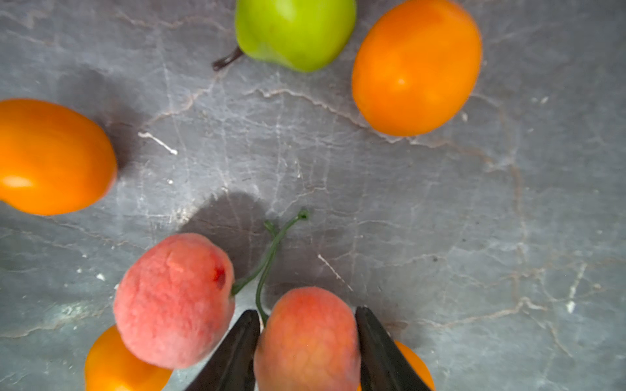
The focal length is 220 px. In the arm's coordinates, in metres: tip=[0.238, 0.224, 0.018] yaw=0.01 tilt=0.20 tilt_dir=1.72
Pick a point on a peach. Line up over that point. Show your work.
Peach: pixel (307, 356)
Spot straight below the gripper: (304, 302)
Error right in the image ≈ 0.001 m
Error up in the image ≈ 0.010 m (measured in the arm's xy plane; from this camera angle, the point appears below the landing spot)
Image right, in the arm's axes = (cos(yaw), sin(yaw)) = (cos(0.01), sin(0.01)) = (1.000, 0.010)
Image up, in the arm's axes = (-sin(yaw), cos(yaw)) = (-0.010, 1.000)
Move = error right · image right + error up · image up = 0.001 · (1.000, 0.010) + 0.010 · (-0.010, 1.000) = (0.001, 0.010) m
New position = tip + move = (0.238, 0.224) + (0.001, 0.010) = (0.239, 0.234) m
Length of the move = √(0.001² + 0.010²) = 0.010 m
Already lined up (within 0.02 m)? 0.010 < 0.02, so yes
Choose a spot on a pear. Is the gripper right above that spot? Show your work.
Pear: pixel (294, 34)
Spot straight below the gripper: (304, 302)
Error right in the image ≈ -0.002 m
Error up in the image ≈ 0.094 m
Image right, in the arm's axes = (cos(yaw), sin(yaw)) = (cos(0.01), sin(0.01)) = (1.000, 0.010)
Image up, in the arm's axes = (-sin(yaw), cos(yaw)) = (-0.010, 1.000)
Move = error right · image right + error up · image up = -0.002 · (1.000, 0.010) + 0.094 · (-0.010, 1.000) = (-0.003, 0.094) m
New position = tip + move = (0.238, 0.224) + (-0.003, 0.094) = (0.235, 0.318) m
Length of the move = √((-0.003)² + 0.094²) = 0.094 m
Lined up (within 0.02 m)? 0.094 ≥ 0.02, so no
